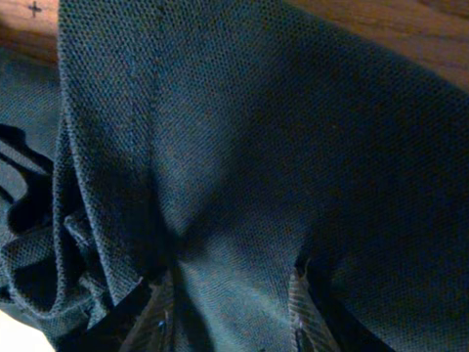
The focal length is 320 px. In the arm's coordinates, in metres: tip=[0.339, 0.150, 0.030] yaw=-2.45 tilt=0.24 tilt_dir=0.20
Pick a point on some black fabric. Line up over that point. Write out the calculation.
Black fabric: pixel (232, 147)
Where the gripper would land: (237, 275)
Offset right in the image ≈ -0.002 m
Offset up in the image ≈ 0.042 m
Image right, in the arm's axes = (cos(yaw), sin(yaw)) = (cos(-2.45), sin(-2.45)) = (-0.770, -0.638)
Image up, in the arm's axes = (-sin(yaw), cos(yaw)) = (0.638, -0.770)
Move = offset right × image right + offset up × image up = -0.002 × (-0.770, -0.638) + 0.042 × (0.638, -0.770) = (0.028, -0.031) m
Goal = tip + move = (0.339, 0.150) + (0.028, -0.031) = (0.367, 0.119) m
Distance to move = √(0.028² + (-0.031)²) = 0.042 m
Lined up before the move (within 0.02 m)? 0.042 ≥ 0.02, so no
